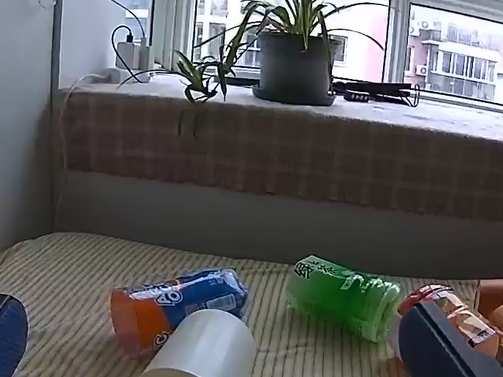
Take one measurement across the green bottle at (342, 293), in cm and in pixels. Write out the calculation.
Real span ~ 5.6 cm
Opposite edges: (332, 321), (352, 270)
Span in the image = sqrt((352 - 332)**2 + (321 - 270)**2) = 55 px
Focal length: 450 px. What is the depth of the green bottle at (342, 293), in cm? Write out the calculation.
Depth = focal length * real span / span in the image = 450 * 5.6 / 55 = 45.8 cm
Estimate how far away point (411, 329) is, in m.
0.100
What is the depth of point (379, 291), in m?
0.412
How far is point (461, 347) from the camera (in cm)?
8.2
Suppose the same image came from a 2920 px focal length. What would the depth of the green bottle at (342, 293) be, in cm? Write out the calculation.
Depth = focal length * real span / span in the image = 2920 * 5.6 / 55 = 297.3 cm
